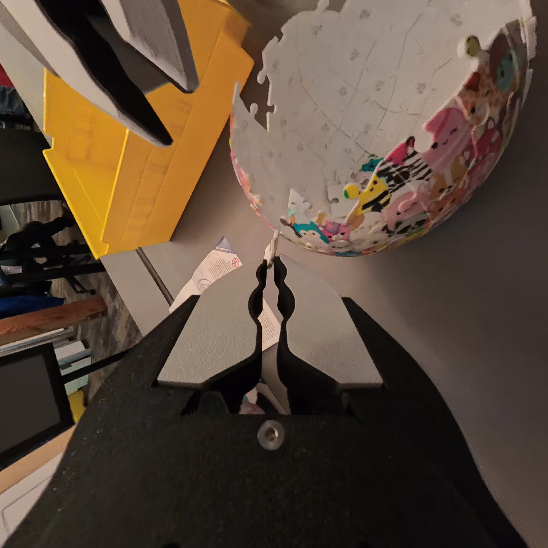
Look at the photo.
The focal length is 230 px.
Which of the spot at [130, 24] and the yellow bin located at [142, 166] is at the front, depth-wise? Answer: spot at [130, 24]
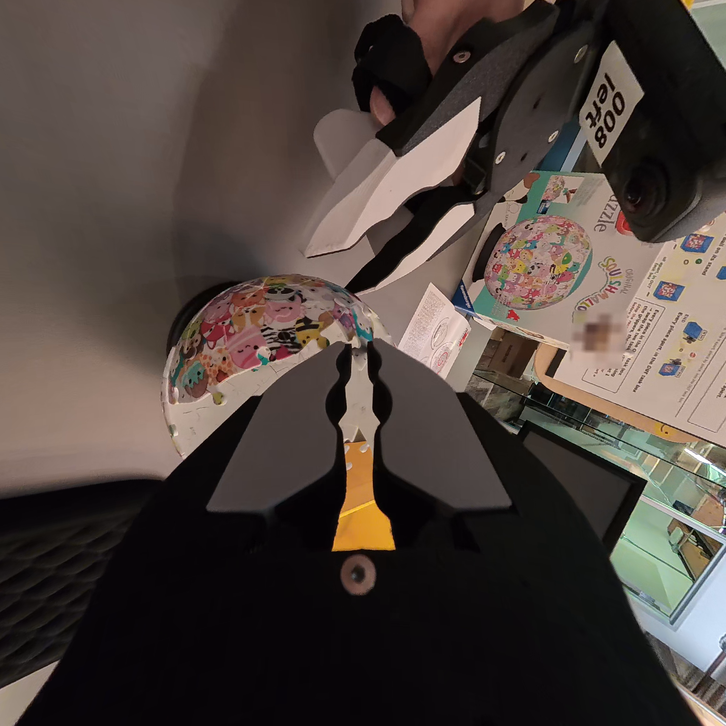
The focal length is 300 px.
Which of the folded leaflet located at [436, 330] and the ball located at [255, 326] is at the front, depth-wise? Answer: ball
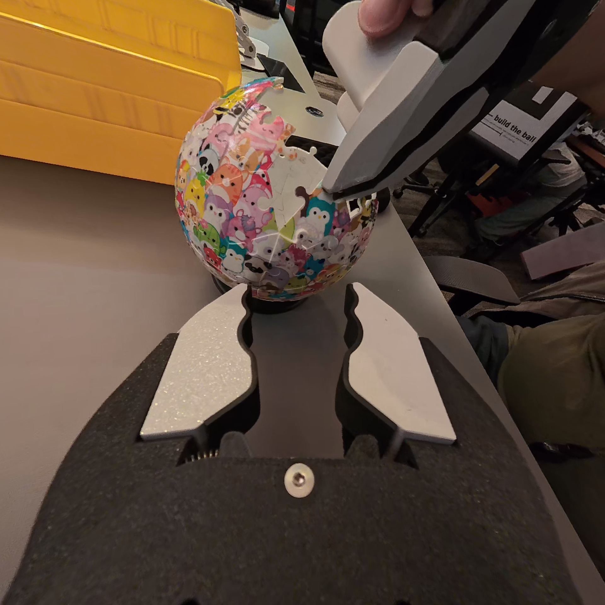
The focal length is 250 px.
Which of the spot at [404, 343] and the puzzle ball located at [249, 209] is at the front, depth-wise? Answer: spot at [404, 343]
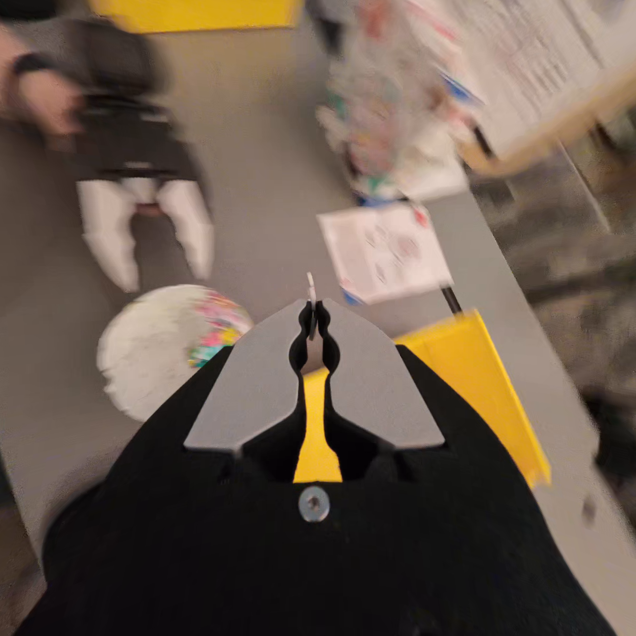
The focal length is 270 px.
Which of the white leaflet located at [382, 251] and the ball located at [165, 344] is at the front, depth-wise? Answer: ball
